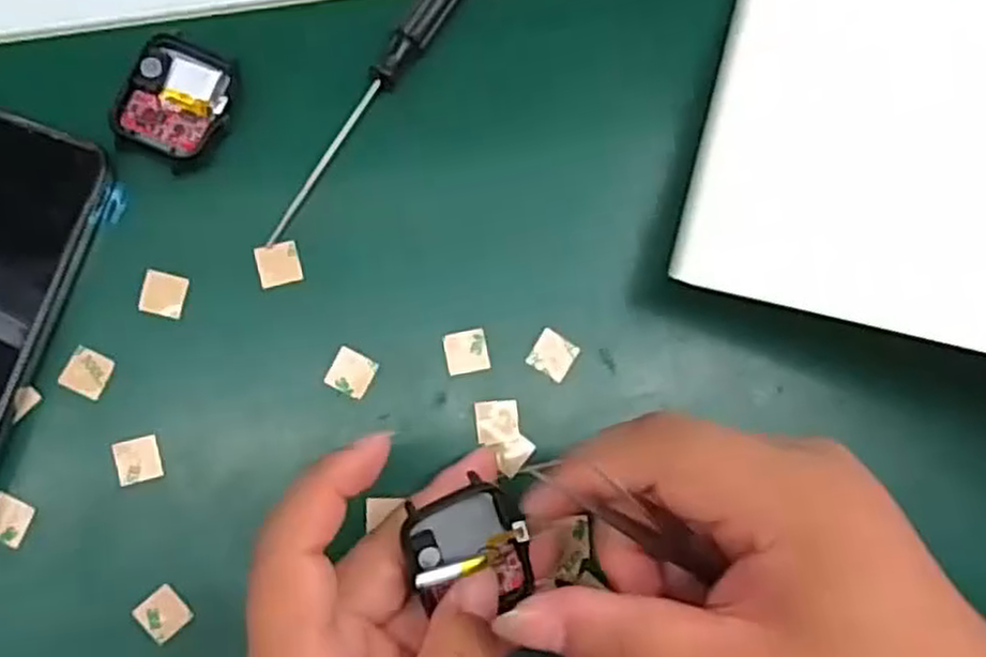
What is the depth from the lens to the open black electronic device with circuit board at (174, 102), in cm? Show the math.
Edges: (202, 49), (152, 153)
Real size parallel to the image plane ≈ 4.3 cm
Size in the image = √((202 − 152)² + (153 − 49)²) = 115 px
Focal length ≈ 820 px
Distance from the camera = focal length × real size / size in the image = 820 × 4.3 / 115 = 30.7 cm
